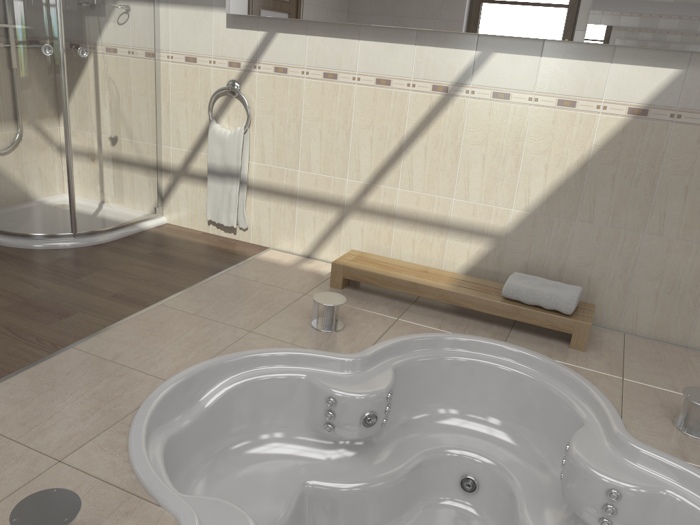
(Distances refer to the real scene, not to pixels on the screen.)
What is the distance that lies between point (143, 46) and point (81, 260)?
129 centimetres

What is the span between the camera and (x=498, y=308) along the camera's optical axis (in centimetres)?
283

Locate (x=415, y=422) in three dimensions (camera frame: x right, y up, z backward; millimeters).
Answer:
(291, -716, -2706)

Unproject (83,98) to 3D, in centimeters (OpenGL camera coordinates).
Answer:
(-141, 87, -322)

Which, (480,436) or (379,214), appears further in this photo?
(379,214)

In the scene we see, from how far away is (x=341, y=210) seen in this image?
341cm

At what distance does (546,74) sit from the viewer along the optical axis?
2.79 m

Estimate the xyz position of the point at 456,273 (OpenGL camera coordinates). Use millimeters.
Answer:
(550, -58, -3136)

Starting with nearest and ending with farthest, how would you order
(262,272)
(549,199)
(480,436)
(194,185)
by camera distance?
(480,436) < (549,199) < (262,272) < (194,185)

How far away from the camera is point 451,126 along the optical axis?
9.95 ft

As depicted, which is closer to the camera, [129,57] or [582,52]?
[582,52]

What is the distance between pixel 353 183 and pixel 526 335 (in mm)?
1226

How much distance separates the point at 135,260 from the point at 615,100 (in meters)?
2.52

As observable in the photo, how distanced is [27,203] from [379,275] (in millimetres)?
1942

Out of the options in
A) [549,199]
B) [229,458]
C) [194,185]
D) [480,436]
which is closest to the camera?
[229,458]

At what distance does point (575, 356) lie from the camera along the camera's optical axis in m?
2.67

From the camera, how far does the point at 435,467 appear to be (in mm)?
2605

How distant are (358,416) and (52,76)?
2.31 meters

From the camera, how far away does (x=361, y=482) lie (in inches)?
93.2

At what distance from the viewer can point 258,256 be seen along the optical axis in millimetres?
3519

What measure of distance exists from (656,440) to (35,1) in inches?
131

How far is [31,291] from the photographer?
9.20 ft

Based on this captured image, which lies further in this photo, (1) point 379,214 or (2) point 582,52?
(1) point 379,214
